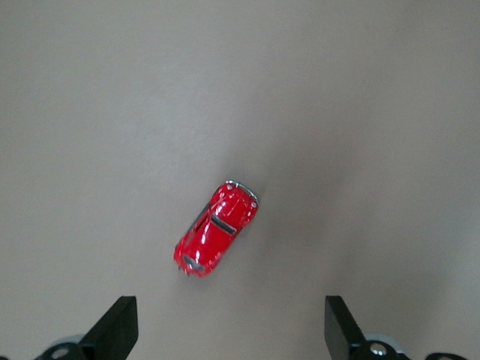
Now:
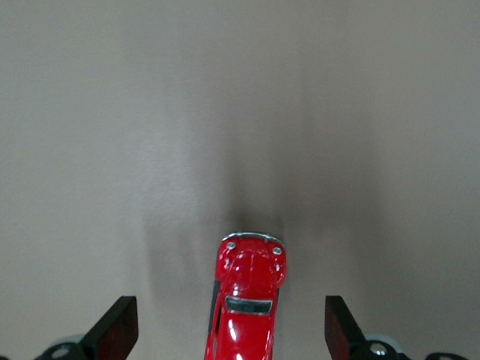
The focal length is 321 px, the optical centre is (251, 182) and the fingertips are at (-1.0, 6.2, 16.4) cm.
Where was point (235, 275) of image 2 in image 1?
[222, 205]
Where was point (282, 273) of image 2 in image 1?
[249, 219]
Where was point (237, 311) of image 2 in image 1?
[215, 225]
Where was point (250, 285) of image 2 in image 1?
[228, 214]
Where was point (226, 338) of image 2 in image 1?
[199, 237]
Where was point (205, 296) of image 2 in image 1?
[198, 207]
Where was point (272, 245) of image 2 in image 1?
[252, 200]
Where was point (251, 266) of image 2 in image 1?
[235, 205]
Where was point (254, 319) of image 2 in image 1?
[222, 233]
